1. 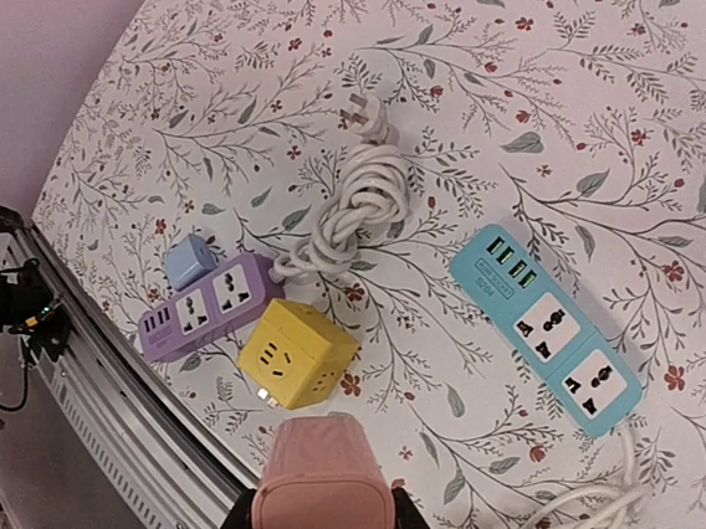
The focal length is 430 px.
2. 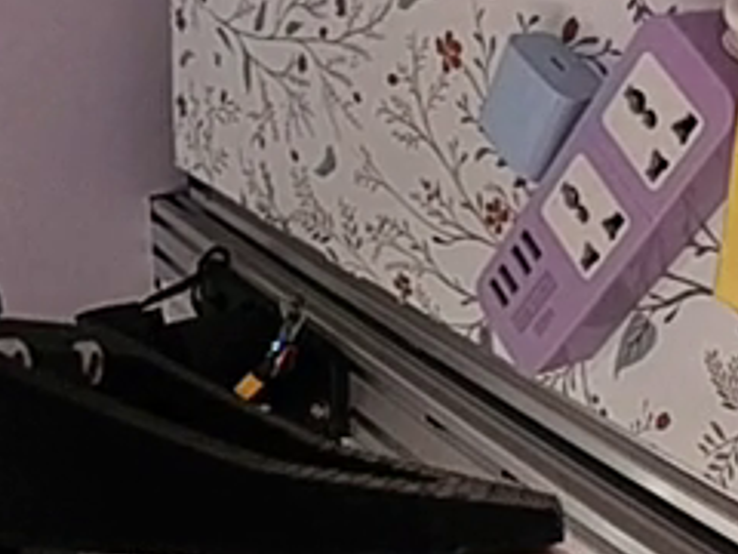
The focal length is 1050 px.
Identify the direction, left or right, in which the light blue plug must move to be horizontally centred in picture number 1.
Right.
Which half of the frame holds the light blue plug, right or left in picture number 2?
Right.
